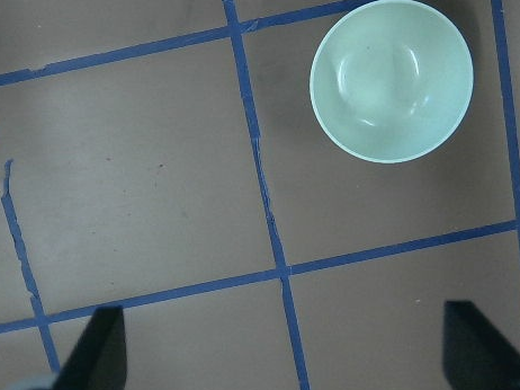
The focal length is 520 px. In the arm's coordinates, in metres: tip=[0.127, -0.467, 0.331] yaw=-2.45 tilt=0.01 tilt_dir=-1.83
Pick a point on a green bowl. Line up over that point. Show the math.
Green bowl: at (391, 74)
Spot straight below the gripper: (252, 149)
Gap right in the image: about 0.128 m
Gap up in the image: about 0.068 m
Image right, in the arm's axes = (cos(yaw), sin(yaw)) = (cos(-2.45), sin(-2.45)) = (-0.770, -0.638)
Image up, in the arm's axes = (-sin(yaw), cos(yaw)) = (0.638, -0.770)
Move = gap right * image right + gap up * image up = 0.128 * (-0.770, -0.638) + 0.068 * (0.638, -0.770) = (-0.055, -0.134) m
New position = tip + move = (0.127, -0.467) + (-0.055, -0.134) = (0.072, -0.601) m
Distance to move = sqrt((-0.055)^2 + (-0.134)^2) = 0.145 m
Lined up before the move (within 0.02 m)? 0.145 >= 0.02, so no
